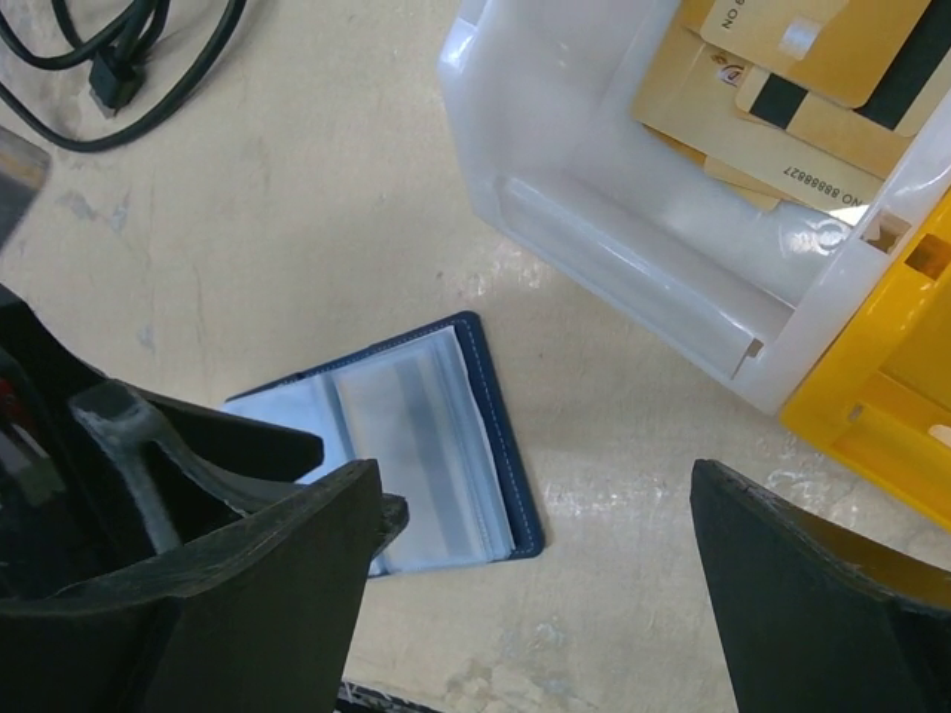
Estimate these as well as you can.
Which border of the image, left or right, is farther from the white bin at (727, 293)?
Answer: Left.
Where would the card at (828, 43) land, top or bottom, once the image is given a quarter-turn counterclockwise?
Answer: Top.
